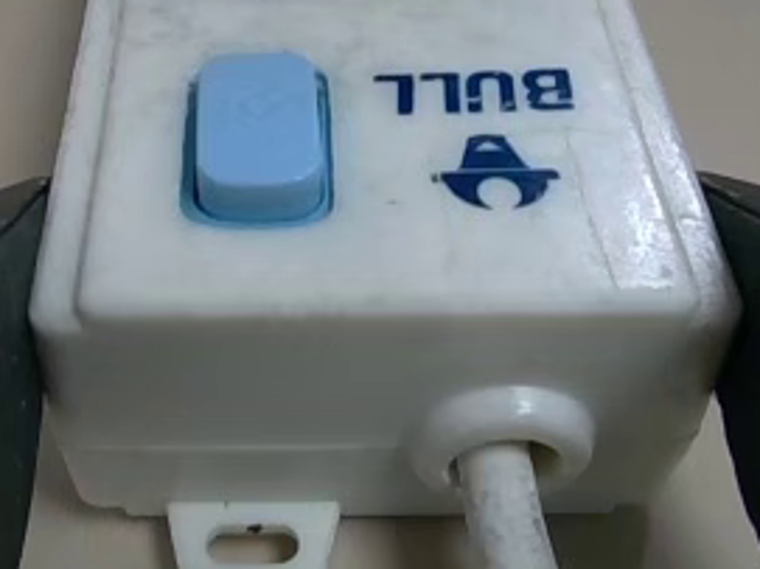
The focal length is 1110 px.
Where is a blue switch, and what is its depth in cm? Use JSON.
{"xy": [262, 135], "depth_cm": 9.1}
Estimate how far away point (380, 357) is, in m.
0.087
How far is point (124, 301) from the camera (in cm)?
8.4
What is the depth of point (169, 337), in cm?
8.5
